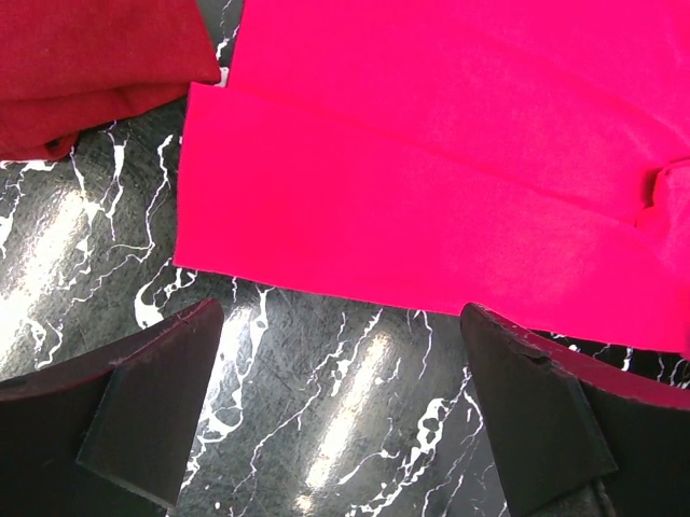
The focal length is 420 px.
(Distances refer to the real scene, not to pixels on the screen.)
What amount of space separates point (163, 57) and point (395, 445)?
294mm

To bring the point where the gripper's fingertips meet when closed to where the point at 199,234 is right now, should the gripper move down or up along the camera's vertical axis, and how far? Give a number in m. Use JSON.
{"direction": "up", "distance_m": 0.036}

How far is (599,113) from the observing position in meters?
0.356

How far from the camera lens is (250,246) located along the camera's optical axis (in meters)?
0.254

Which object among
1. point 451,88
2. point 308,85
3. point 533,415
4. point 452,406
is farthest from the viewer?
point 452,406

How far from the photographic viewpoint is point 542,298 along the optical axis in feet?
1.140

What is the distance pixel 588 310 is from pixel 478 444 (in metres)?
0.152

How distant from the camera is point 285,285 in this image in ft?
0.868

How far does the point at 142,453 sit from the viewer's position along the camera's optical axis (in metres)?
0.095

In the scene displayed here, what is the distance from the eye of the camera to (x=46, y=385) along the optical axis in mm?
74

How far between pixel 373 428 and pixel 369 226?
147mm

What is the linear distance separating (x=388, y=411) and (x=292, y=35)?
0.865ft

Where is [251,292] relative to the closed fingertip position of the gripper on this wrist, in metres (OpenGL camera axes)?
(-0.058, 0.000, -0.116)

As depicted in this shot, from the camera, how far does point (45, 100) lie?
0.651 ft

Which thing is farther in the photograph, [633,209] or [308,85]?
[633,209]

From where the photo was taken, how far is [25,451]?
2.38 inches

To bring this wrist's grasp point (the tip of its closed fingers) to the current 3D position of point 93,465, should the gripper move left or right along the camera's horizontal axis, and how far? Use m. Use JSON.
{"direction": "left", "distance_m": 0.044}

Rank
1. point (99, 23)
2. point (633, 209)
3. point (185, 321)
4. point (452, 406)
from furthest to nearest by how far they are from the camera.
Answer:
point (633, 209)
point (452, 406)
point (99, 23)
point (185, 321)

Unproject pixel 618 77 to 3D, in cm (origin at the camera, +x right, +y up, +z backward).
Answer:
(23.5, 16.1, -36.0)

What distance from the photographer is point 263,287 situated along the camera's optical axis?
0.267 metres

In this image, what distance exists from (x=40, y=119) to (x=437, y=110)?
23.6 cm

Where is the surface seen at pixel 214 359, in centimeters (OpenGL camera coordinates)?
(-4.6, -3.3, -14.5)

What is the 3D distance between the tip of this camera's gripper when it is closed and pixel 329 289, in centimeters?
12.8

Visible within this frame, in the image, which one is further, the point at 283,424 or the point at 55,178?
the point at 283,424

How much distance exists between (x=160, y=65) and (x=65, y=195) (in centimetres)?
8.6

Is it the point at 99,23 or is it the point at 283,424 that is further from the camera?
the point at 283,424

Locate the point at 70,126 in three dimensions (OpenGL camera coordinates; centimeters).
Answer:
(-13.7, 6.8, -20.7)
